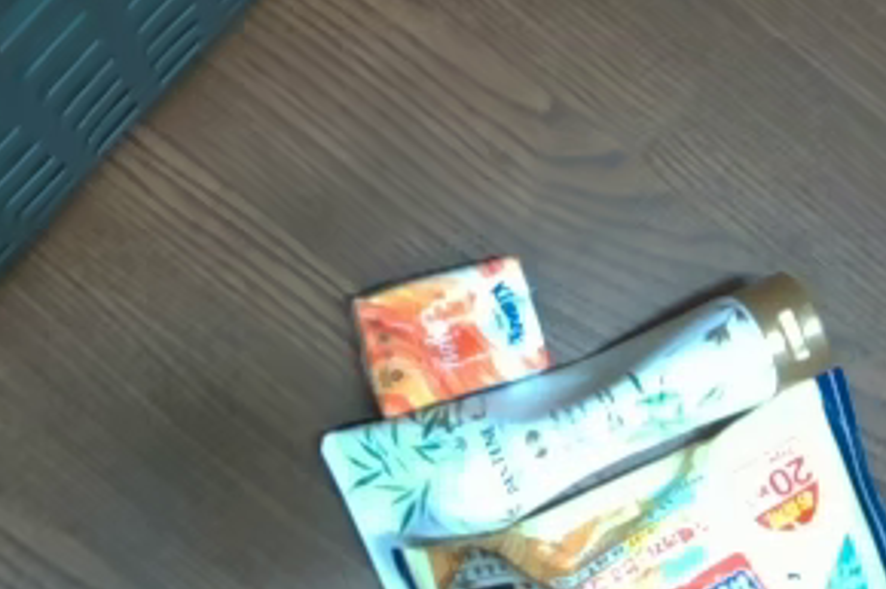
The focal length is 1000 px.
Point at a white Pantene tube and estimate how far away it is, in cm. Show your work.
Location: (444, 468)
Edges: (355, 522), (806, 296)
Apparent size = sqrt((806 - 355)^2 + (522 - 296)^2) = 504 px
Physical size: about 21.2 cm
Depth = focal length * physical size / apparent size = 1000 * 21.2 / 504 = 42.1 cm
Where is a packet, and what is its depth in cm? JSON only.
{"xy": [701, 587], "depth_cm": 41.7}
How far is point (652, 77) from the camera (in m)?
0.457
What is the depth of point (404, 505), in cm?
41.9
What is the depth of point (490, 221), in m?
0.448
